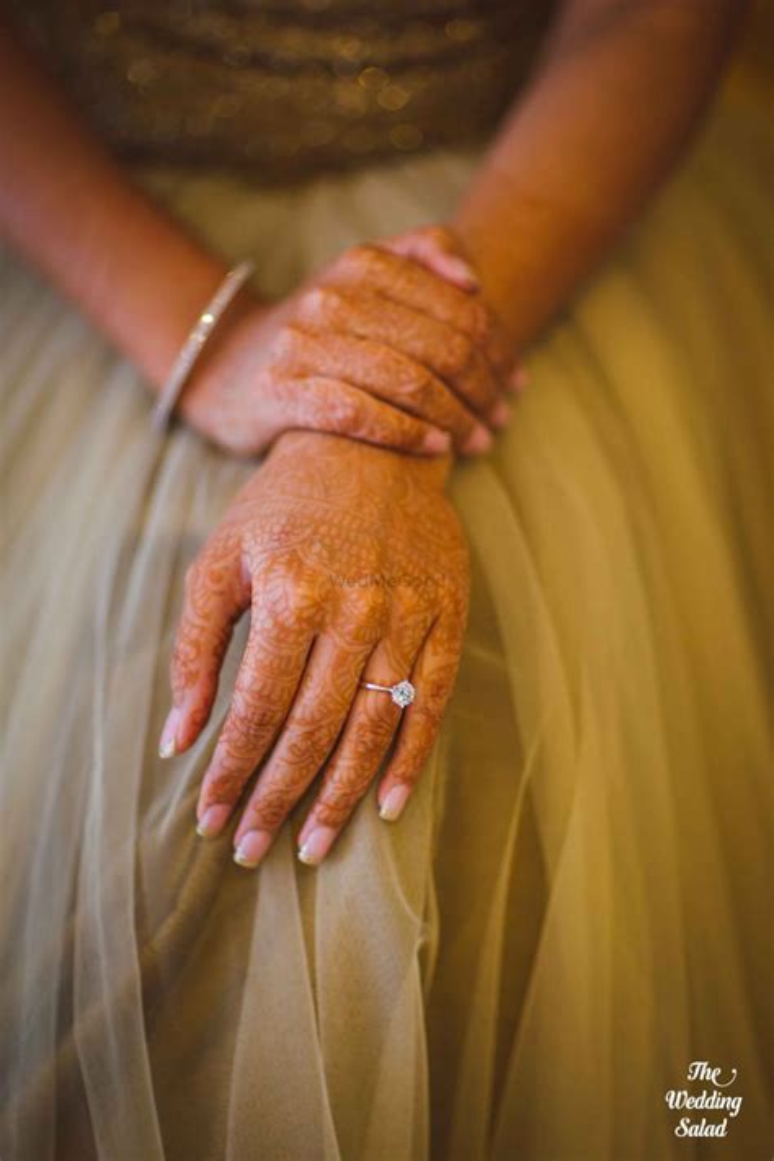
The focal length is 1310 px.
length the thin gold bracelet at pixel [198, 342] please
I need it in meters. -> I make the thin gold bracelet at pixel [198, 342] about 0.063 meters.
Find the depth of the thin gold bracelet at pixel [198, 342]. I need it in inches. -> 17.3 inches.
